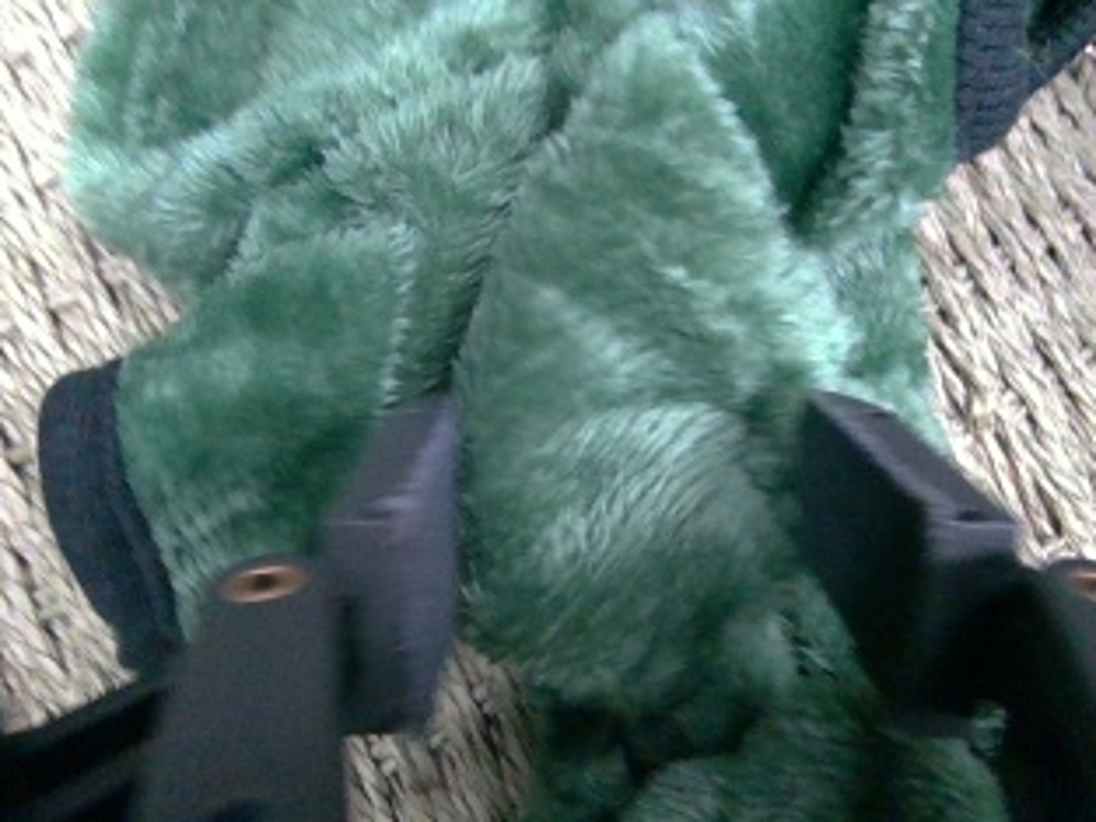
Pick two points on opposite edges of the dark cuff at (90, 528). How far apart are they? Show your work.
Physical size ≈ 1.2 cm
Opposite edges: (56, 537), (141, 516)
Apparent size = √((141 - 56)² + (537 - 516)²) = 88 px
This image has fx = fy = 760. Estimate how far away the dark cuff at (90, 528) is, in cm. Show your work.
Distance from the camera = focal length · physical size / apparent size = 760 · 1.2 / 88 = 10.4 cm
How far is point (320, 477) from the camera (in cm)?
9.9
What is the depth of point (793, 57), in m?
0.112
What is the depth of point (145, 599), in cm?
9.9
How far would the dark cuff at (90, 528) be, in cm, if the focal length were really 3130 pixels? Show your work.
Distance from the camera = focal length · physical size / apparent size = 3130 · 1.2 / 88 = 42.7 cm
